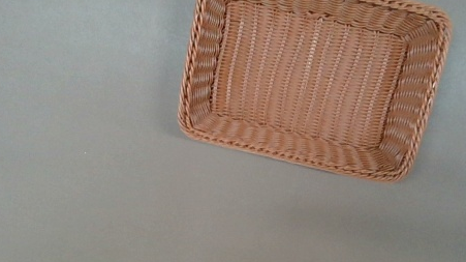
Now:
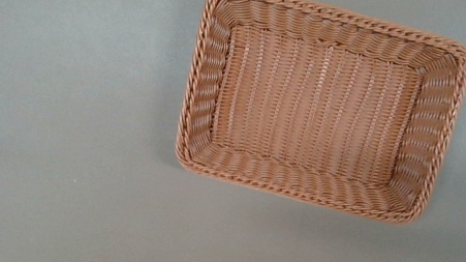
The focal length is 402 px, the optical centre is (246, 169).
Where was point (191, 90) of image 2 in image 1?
[190, 62]
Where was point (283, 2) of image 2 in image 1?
out of view
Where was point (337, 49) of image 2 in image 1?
[326, 20]
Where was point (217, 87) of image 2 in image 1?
[215, 60]
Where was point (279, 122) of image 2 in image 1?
[274, 91]
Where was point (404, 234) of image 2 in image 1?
[395, 195]
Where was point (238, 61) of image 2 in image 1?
[233, 35]
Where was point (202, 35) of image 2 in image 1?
[199, 10]
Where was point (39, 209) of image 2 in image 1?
[53, 180]
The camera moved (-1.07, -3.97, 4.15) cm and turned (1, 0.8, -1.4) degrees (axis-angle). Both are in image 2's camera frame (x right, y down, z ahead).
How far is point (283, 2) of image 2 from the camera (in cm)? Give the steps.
Match in image 1: out of view, so can't triangulate
Depth ≈ 49.3 cm
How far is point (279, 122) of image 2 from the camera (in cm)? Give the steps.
Match in image 1: (274, 91)
Lens distortion: small
Without the rotation = (274, 91) rotated by (-1, -0.8, 1.4) degrees = (270, 99)
Disparity in y = 99 - 122 = -23 px
Pixels from centre = 99 - 169 = -70 px
Depth = (focal length · move down - pixels from centre · move ahead) / disparity = (402 · (-3.97) - (-70) · 4.15) / (-23) = (-1595.94 - (-290.5)) / (-23) = -1305.44 / (-23) = 56.8 cm
